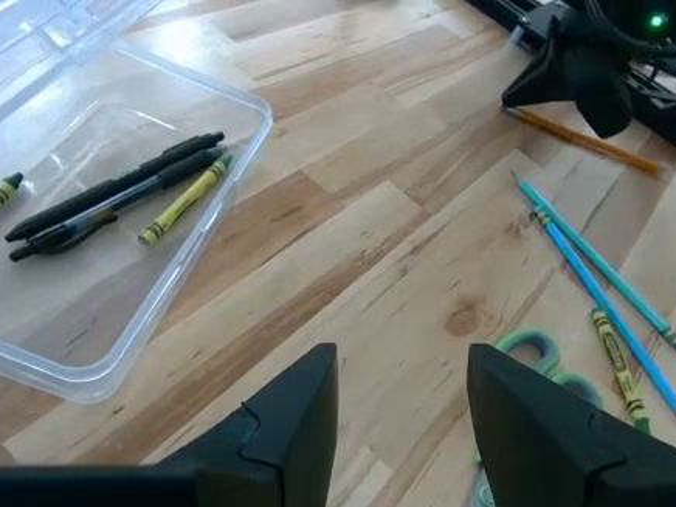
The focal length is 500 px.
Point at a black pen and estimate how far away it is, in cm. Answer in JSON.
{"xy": [117, 185], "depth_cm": 28.5}
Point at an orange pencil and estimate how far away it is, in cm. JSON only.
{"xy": [630, 162], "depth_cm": 50.3}
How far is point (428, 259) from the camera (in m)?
0.342
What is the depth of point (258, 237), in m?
0.308
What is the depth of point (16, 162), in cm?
28.5
